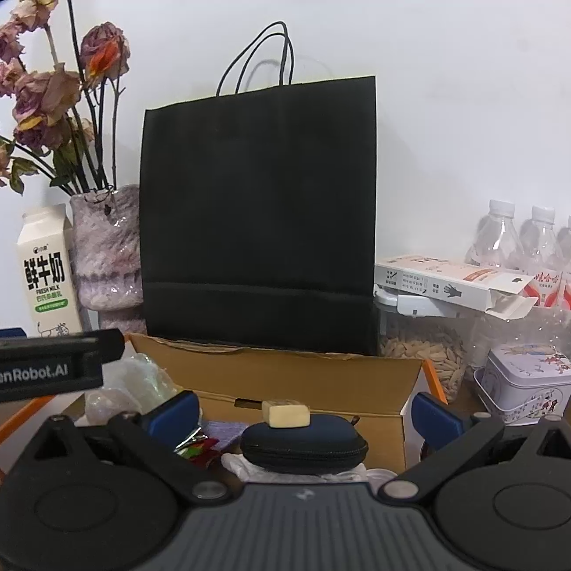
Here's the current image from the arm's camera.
With fingers that open to 0.03 m, is the small cream rectangular block at (286,414) too wide for the gripper to close around it? Reply YES or NO.
Answer: NO
the move from the dark blue zipped oval pouch at (304,448) to the small cream rectangular block at (286,414) in camera left/right, up/down, forward/back? (in m)
Answer: 0.009 left, 0.018 up, 0.005 forward
